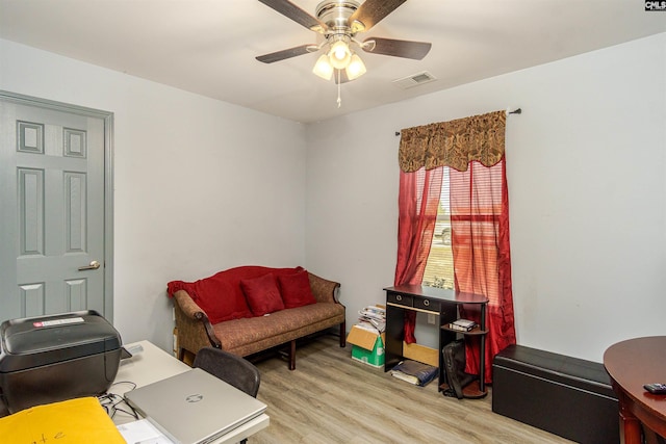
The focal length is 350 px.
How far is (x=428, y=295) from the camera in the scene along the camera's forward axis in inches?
118

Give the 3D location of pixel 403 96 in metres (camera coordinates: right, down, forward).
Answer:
(0.72, -1.28, 3.52)

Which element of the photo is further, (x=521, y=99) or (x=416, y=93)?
(x=416, y=93)

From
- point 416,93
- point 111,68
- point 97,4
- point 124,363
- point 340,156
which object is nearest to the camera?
point 124,363

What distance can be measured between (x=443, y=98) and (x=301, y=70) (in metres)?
1.42

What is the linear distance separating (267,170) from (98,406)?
11.0ft

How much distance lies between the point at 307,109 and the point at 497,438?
11.5 ft

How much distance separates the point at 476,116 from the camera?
10.1ft

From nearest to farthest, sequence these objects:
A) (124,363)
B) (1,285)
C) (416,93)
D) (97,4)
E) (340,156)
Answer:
(124,363), (97,4), (1,285), (416,93), (340,156)

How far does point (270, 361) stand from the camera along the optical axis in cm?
346

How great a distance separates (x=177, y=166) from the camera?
335cm

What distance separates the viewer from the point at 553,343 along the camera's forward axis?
8.97 ft

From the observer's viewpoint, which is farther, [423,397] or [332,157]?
[332,157]

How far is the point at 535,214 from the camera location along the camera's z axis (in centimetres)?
283

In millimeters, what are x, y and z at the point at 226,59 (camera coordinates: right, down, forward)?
(-838, -1275, 2711)

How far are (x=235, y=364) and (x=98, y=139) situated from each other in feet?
8.13

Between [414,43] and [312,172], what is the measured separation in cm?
281

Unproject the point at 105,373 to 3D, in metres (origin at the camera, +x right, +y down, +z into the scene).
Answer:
(-0.83, 0.55, 1.26)

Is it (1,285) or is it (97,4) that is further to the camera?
(1,285)

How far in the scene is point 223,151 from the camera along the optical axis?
3.73 m

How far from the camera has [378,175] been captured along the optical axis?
3.85 metres

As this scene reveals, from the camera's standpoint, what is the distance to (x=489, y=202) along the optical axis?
9.87 ft

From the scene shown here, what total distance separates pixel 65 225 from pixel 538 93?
393 cm
